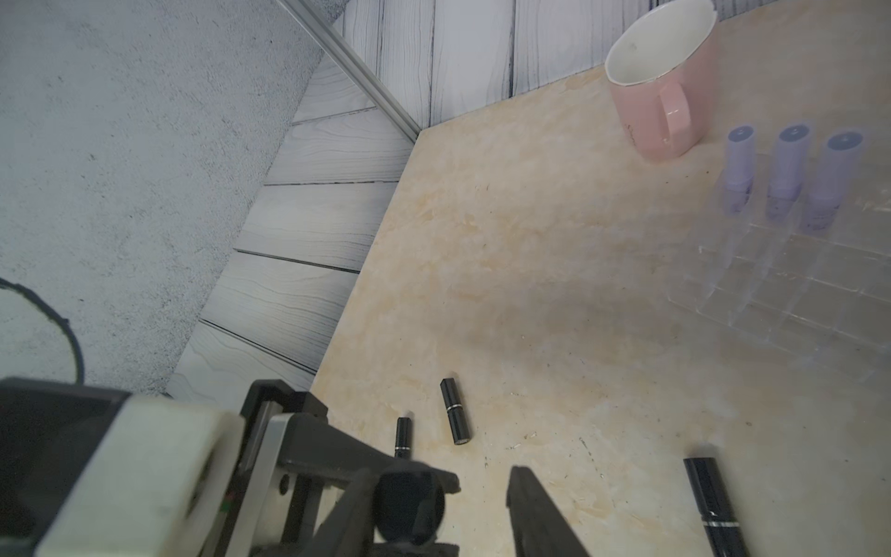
Drag the pink mug horizontally toward the nearest side edge of the frame. Which of its sides is at the front, right or left?
=> right
If the pink mug had to be moved to sit on the centre marker, should it go right or left?
=> left
To tow the organizer at [799, 288] toward the nearer side edge of the picture, do you pull it right?
=> yes
